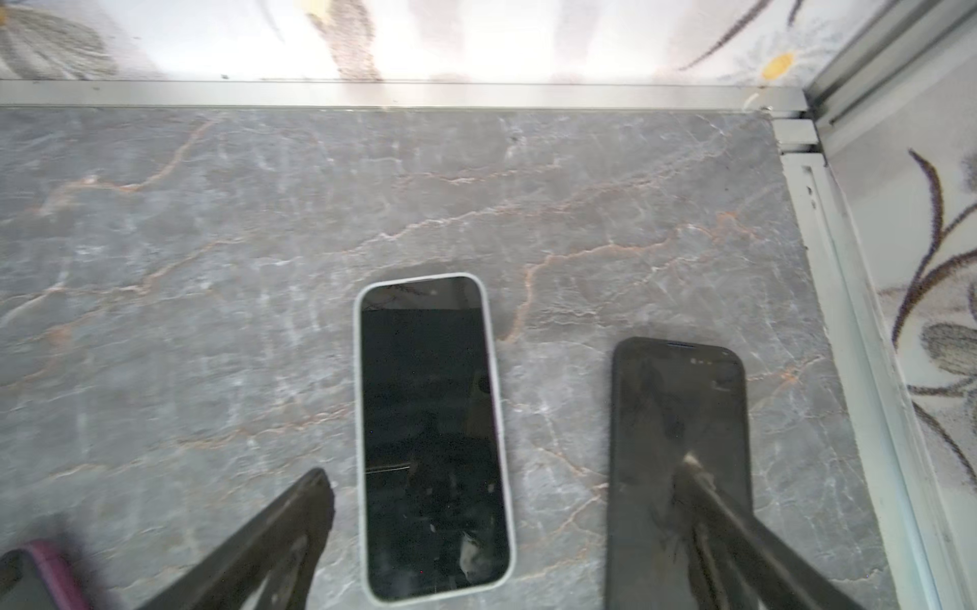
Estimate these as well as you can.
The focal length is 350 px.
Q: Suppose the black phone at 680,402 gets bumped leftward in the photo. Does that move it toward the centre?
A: yes
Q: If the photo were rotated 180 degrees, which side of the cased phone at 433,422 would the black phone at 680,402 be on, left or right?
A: left
